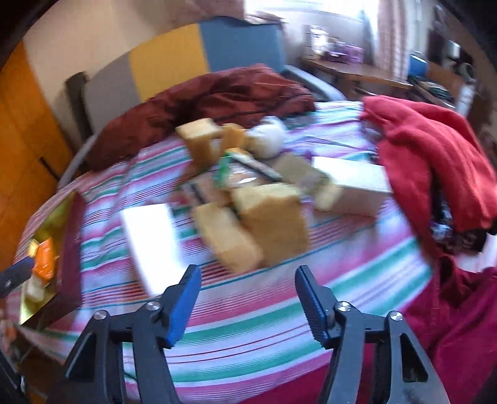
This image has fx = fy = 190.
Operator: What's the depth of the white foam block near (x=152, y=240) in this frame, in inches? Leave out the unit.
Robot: 7.2
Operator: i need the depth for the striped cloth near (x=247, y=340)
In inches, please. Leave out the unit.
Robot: 6.4
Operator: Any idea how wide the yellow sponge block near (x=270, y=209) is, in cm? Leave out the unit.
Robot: 5.4
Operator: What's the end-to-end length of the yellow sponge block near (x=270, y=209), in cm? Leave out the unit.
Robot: 8.2
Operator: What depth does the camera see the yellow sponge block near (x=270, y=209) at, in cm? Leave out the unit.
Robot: 17.1
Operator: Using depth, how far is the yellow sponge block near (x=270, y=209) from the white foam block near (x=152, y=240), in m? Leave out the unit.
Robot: 0.124
